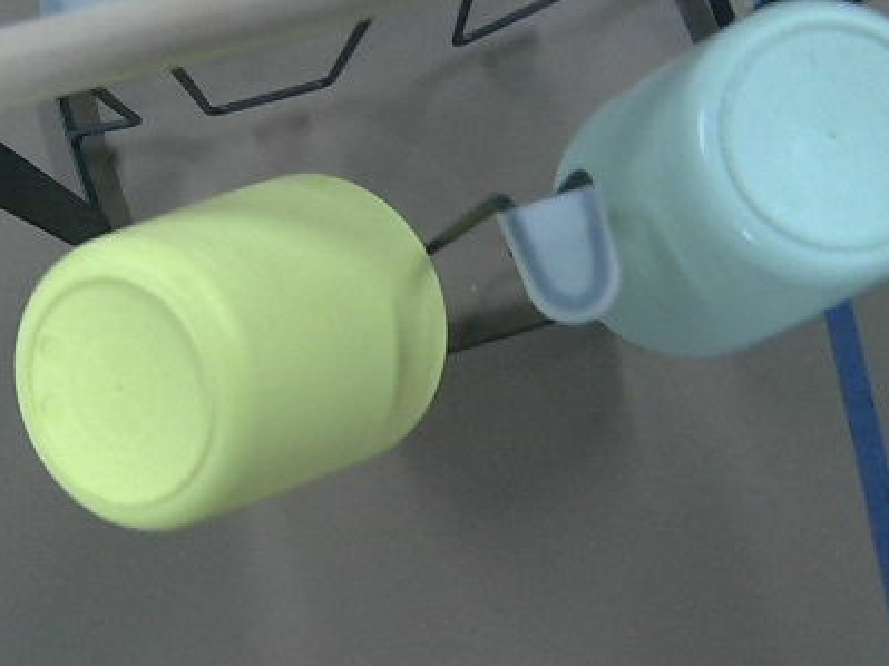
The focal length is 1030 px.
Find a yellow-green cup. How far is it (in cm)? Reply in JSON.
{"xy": [226, 350], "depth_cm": 19.7}
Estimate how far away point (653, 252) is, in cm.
23.0
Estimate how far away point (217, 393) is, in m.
0.197
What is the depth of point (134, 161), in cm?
37.0
